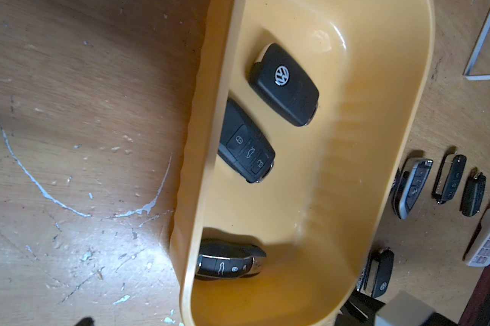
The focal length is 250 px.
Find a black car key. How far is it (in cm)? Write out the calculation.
Position in the image: (246, 153)
Endpoints: (222, 159), (258, 127)
Size in pixels = √((258 − 222)² + (159 − 127)²) = 48 px
Actual size ≈ 3.6 cm
Distance = focal length × actual size / size in pixels = 250 × 3.6 / 48 = 18.8 cm
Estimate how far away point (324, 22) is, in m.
0.21
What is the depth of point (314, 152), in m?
0.25
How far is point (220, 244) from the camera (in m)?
0.22
